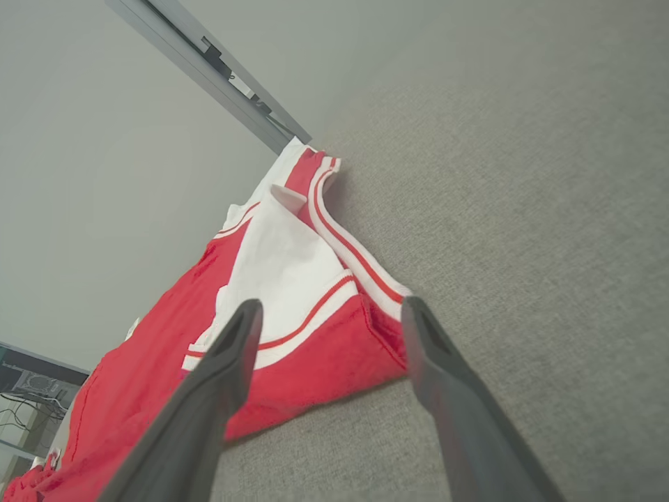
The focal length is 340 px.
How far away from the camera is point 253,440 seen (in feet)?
0.589

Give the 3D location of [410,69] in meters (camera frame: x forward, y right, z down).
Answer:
(0.316, 0.070, -0.167)

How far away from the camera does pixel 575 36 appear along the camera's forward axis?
18.7 cm

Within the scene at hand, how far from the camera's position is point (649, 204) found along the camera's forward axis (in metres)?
0.118

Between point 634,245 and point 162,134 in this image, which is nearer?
point 634,245

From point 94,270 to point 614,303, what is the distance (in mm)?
941

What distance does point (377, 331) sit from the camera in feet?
0.502

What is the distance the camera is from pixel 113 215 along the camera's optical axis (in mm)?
708

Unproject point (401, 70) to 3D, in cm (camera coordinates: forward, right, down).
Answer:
(32.9, 6.4, -17.3)

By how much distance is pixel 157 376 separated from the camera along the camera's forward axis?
0.294m

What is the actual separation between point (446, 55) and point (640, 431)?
281 mm

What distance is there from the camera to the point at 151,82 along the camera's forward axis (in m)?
0.568

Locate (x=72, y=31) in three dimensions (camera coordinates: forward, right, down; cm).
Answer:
(50.5, -40.7, -34.0)

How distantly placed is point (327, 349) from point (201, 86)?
0.583 m

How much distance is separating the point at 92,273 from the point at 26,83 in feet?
1.395

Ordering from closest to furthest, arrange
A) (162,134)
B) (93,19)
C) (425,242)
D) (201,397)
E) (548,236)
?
(201,397) → (548,236) → (425,242) → (93,19) → (162,134)

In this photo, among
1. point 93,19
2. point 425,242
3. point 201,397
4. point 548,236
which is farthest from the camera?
point 93,19

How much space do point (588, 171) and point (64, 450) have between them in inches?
22.73

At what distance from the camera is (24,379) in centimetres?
122.3

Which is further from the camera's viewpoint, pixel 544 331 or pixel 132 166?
pixel 132 166

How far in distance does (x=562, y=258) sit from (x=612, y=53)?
114mm

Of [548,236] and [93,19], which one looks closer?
[548,236]

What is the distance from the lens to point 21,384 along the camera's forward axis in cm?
121.5
